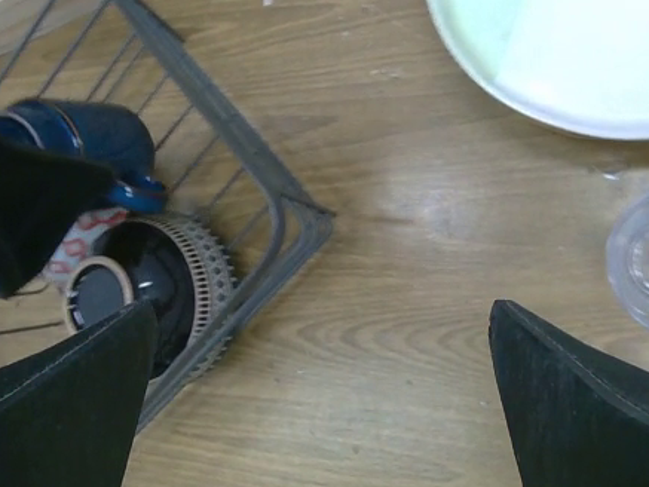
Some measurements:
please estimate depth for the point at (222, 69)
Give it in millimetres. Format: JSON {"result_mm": 404}
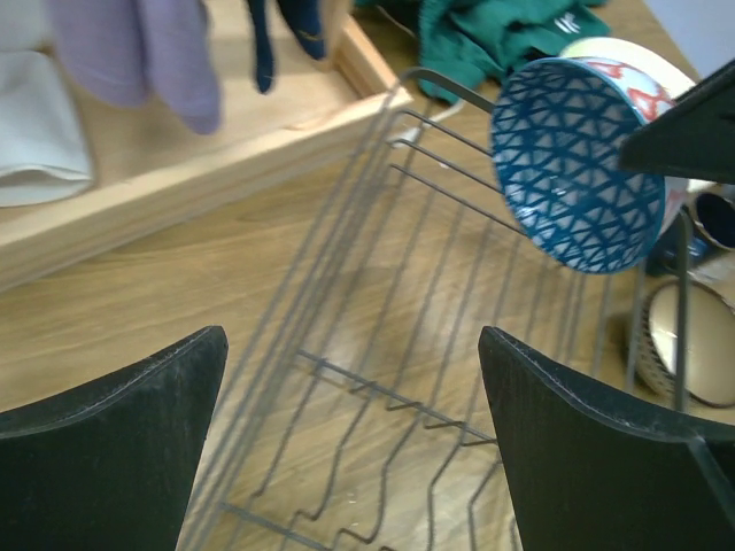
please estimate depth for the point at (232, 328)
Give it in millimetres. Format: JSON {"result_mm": 339}
